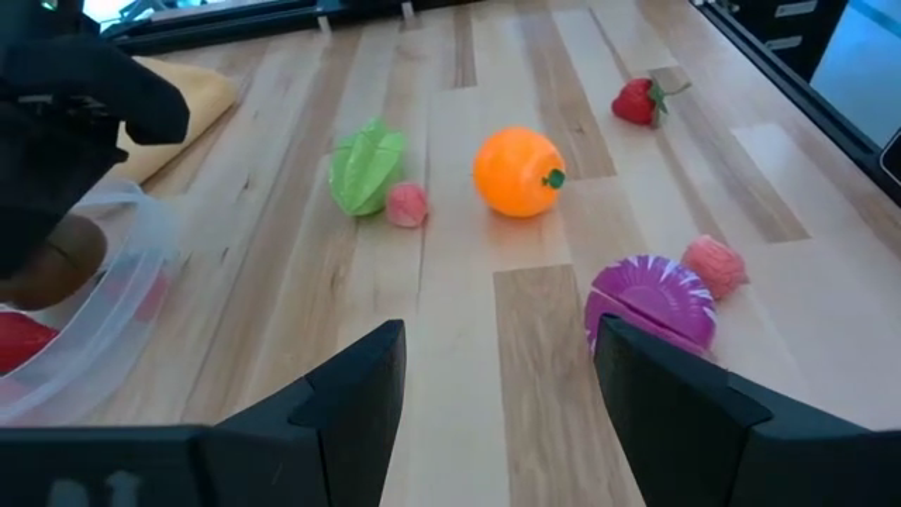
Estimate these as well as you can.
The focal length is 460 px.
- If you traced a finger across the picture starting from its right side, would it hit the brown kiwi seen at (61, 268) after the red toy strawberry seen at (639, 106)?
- yes
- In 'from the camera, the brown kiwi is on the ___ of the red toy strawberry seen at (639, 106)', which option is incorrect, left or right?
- right
